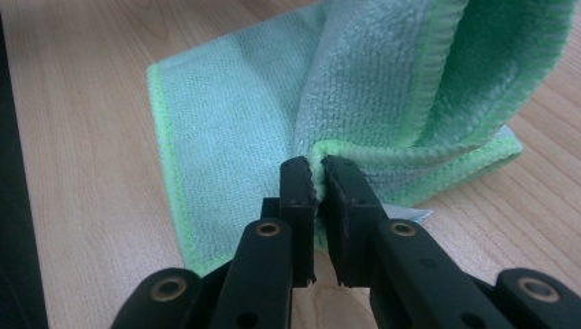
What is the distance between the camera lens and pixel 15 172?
6.13 inches

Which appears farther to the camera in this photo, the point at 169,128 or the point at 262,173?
the point at 169,128

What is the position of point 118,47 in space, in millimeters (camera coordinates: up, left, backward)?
(75, 110, -190)

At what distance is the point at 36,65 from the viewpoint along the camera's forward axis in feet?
0.640

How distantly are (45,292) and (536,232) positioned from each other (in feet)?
0.637

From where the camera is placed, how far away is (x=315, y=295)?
109 mm

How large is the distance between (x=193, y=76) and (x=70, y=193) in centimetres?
8.6

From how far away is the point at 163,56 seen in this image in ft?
0.589

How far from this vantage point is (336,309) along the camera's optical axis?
0.106 m

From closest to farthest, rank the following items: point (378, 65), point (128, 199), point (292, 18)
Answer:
point (378, 65) → point (128, 199) → point (292, 18)

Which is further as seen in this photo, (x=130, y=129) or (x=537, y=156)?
(x=130, y=129)

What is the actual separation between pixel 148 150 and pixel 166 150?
1.5 cm

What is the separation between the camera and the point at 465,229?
4.37 inches

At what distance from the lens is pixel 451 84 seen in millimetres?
99

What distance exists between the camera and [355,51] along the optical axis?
0.303 feet

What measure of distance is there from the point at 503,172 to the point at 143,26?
218mm

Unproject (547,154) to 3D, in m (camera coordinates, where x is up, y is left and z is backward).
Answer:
(0.004, -0.104, -0.119)

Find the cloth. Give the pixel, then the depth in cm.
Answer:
(382, 103), 9.8 cm
